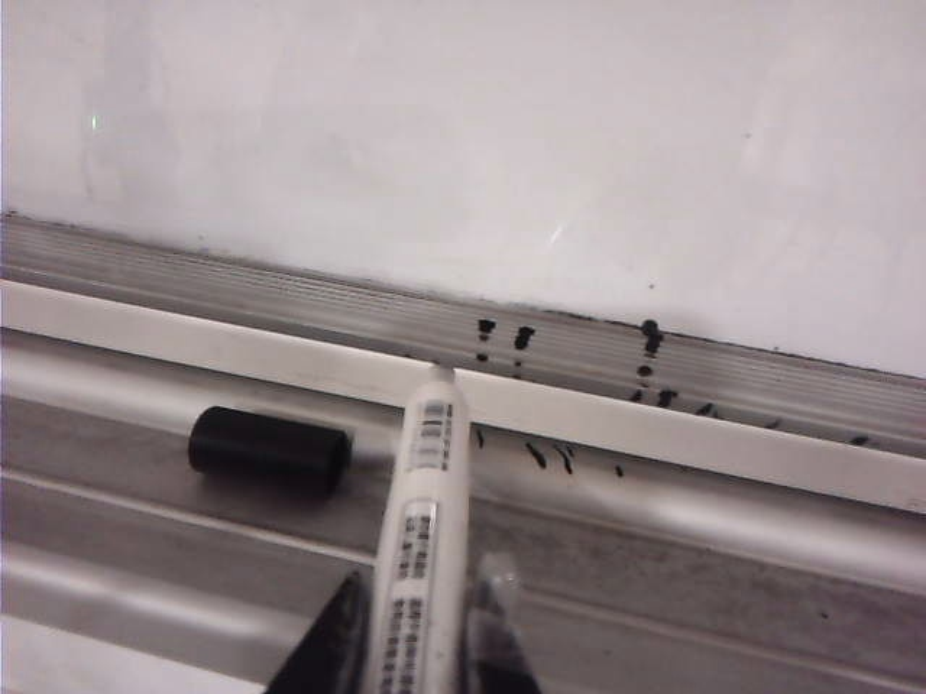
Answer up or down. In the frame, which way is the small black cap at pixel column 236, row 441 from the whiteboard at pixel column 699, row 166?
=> down
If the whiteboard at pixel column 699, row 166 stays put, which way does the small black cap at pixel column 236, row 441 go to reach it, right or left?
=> right
